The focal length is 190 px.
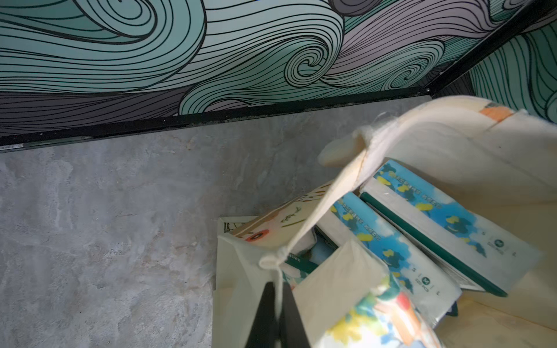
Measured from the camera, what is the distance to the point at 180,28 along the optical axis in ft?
0.918

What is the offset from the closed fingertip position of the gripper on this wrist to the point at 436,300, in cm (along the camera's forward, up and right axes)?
(8.4, -5.6, 14.9)

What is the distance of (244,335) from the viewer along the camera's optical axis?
119 millimetres

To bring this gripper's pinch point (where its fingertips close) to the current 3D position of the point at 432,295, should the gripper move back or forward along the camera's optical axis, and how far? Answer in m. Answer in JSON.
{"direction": "forward", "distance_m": 0.085}

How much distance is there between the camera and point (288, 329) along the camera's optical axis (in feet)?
0.212

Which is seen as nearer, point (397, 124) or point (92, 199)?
point (397, 124)

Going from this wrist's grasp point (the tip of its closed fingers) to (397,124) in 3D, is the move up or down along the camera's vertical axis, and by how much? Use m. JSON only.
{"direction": "up", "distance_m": 0.084}

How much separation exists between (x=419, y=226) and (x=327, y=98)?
1.323ft

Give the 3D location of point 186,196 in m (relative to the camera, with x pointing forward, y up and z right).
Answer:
(0.361, -0.033, -0.163)

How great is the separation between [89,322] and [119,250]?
9.6 cm

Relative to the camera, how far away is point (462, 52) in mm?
529

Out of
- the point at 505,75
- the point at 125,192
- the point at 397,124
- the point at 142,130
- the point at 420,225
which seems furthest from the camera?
the point at 505,75

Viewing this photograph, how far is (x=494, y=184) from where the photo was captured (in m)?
0.207

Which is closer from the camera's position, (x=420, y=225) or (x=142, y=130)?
(x=420, y=225)

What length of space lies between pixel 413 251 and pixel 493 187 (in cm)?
11.3

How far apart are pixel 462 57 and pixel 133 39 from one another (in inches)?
30.73

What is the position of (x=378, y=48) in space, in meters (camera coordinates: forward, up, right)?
(0.425, 0.265, 0.227)

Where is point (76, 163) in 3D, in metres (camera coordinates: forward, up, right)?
(0.338, 0.023, -0.345)

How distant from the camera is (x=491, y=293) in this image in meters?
0.173

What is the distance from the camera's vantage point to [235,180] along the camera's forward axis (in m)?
0.388

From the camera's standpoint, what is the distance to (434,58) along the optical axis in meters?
0.515

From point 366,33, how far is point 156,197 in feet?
1.622

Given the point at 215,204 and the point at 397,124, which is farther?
the point at 215,204

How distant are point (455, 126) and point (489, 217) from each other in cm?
12.4

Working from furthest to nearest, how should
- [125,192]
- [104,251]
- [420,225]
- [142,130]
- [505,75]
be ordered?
[505,75] → [142,130] → [125,192] → [104,251] → [420,225]

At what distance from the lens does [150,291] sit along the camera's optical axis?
1.019 ft

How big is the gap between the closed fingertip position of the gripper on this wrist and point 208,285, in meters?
0.287
